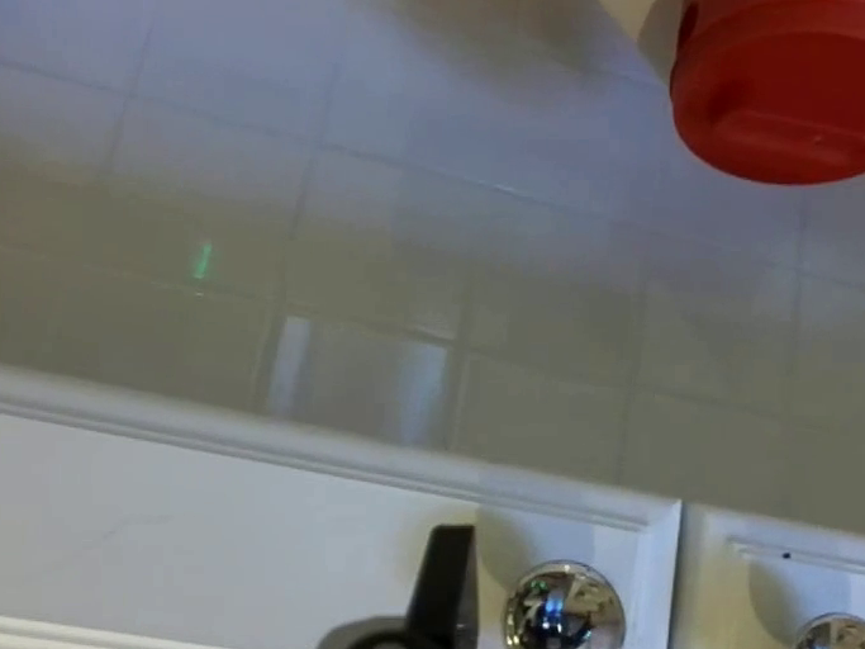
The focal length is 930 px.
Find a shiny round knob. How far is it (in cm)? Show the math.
Location: (562, 612)
Endpoints: (503, 624), (625, 624)
Size in pixels = 625 − 503 = 122 px
Actual size ≈ 3.2 cm
Distance = focal length × actual size ÷ size in pixels = 930 × 3.2 ÷ 122 = 24.4 cm
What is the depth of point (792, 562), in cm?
27.5
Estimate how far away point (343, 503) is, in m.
0.24
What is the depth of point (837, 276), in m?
0.69
